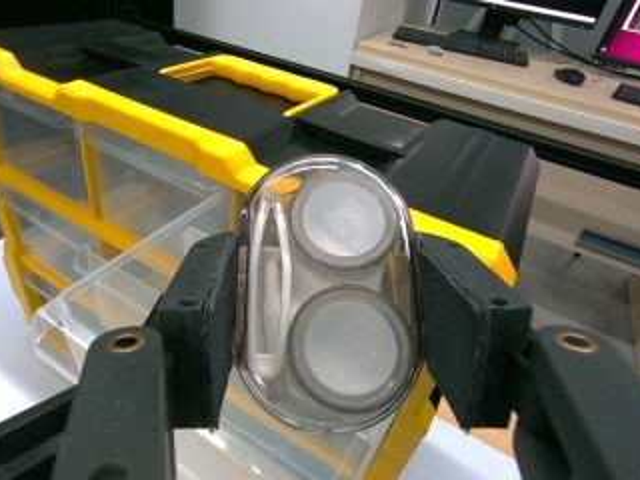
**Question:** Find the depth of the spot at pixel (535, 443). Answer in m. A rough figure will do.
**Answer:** 0.07 m

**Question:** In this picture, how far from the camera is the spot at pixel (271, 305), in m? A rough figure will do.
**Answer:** 0.10 m

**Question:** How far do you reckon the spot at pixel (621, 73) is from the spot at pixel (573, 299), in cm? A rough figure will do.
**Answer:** 81 cm

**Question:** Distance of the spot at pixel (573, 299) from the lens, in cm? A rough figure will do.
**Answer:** 173 cm

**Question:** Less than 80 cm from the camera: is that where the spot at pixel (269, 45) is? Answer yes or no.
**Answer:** no

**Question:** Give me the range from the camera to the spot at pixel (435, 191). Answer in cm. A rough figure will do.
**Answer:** 21 cm

